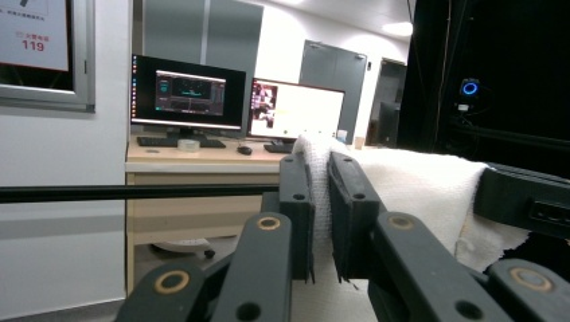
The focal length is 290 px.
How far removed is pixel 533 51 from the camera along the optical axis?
1.23 meters

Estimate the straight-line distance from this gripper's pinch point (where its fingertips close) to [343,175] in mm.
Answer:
26

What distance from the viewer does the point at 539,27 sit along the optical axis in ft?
3.96

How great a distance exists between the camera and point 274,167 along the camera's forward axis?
1469mm

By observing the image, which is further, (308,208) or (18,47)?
(18,47)

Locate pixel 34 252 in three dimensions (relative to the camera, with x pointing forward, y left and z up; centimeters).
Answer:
(109.3, 94.5, -35.1)

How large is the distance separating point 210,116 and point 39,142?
2.657ft

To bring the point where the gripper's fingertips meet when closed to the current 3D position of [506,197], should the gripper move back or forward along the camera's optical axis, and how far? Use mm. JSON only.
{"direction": "forward", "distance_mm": 19}

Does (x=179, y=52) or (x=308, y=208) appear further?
(x=179, y=52)

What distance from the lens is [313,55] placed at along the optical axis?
193.16 inches

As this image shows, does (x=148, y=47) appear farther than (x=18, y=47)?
Yes

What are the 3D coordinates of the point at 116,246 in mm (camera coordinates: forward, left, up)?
(1221, 707, -364)

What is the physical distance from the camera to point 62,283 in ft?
3.81

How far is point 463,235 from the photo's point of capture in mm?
138

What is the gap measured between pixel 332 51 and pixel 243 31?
141.00 inches

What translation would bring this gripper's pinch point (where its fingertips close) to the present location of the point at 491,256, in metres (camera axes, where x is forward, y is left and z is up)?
(0.029, -0.091, -0.041)

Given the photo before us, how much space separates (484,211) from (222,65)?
6.096ft

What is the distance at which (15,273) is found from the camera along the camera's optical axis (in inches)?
42.62

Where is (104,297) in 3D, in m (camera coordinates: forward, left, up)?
(1.248, 0.777, -0.594)

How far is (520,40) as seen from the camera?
1260 millimetres

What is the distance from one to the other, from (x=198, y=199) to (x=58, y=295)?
2.158 ft

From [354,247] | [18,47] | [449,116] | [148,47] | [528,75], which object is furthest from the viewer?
[148,47]

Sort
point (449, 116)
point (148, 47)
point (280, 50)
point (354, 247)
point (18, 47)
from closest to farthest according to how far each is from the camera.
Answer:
point (354, 247) → point (18, 47) → point (449, 116) → point (148, 47) → point (280, 50)

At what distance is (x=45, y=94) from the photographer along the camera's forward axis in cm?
98.1

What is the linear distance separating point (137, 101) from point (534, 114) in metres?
1.84

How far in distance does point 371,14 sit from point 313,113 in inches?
145.07

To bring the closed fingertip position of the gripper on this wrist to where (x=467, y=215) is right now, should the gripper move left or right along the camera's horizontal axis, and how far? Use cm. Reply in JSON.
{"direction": "right", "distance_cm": 7.9}
